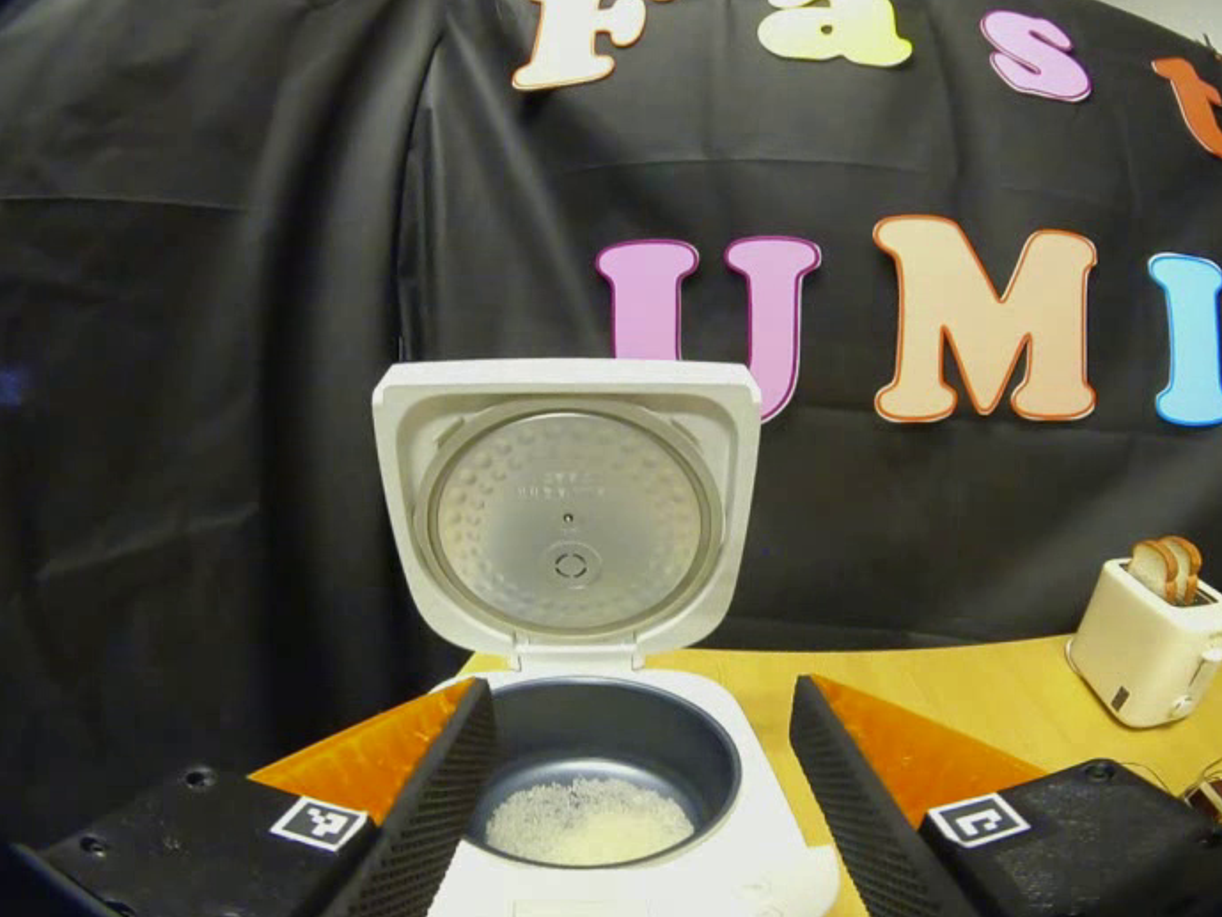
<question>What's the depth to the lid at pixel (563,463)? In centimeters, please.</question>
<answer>Somewhere near 32.9cm.</answer>
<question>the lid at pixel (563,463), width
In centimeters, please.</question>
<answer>I'd estimate 22.4cm.</answer>
